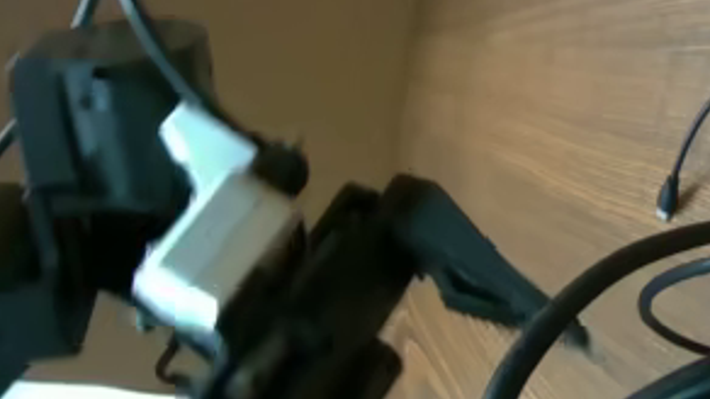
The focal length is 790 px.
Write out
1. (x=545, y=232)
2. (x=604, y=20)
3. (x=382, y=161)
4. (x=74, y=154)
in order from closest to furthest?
1. (x=74, y=154)
2. (x=604, y=20)
3. (x=545, y=232)
4. (x=382, y=161)

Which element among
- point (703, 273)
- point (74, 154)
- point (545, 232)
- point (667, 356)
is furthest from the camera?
point (545, 232)

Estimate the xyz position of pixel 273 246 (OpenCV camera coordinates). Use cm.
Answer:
(-2.2, 1.3, 22.7)

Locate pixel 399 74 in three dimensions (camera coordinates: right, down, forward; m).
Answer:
(0.060, -0.158, 1.004)

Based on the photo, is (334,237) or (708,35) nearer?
(334,237)

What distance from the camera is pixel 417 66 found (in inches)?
37.35

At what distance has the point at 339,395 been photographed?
0.286 metres

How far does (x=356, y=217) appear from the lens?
277 mm

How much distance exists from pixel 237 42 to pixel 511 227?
504 millimetres

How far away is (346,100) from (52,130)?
72.1 centimetres

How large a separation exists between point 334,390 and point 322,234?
56 millimetres

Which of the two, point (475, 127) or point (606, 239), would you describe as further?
point (475, 127)

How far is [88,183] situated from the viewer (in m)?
0.304

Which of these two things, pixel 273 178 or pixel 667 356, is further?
pixel 667 356

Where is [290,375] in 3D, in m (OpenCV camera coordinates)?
(-0.020, 0.059, 0.269)

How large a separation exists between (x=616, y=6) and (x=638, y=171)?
115 mm

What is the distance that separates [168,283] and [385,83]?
0.814 m

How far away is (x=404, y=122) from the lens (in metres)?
0.988

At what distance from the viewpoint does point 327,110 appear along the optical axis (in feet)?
3.292

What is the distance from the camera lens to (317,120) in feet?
3.293

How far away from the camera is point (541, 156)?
1.829ft

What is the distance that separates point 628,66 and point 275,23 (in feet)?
1.966

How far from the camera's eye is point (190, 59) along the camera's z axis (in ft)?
0.944
